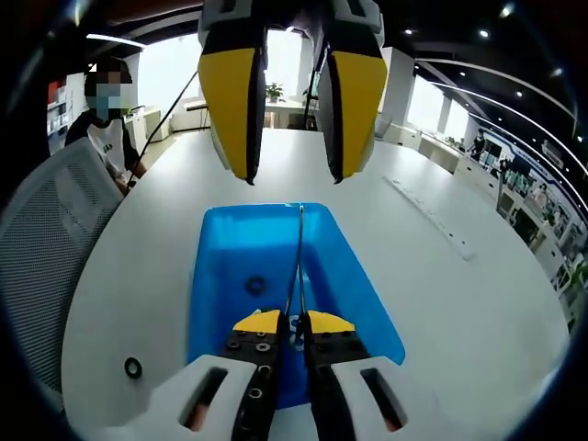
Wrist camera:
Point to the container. 220,267
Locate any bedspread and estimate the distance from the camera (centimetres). bedspread not visible
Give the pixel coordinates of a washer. 255,285
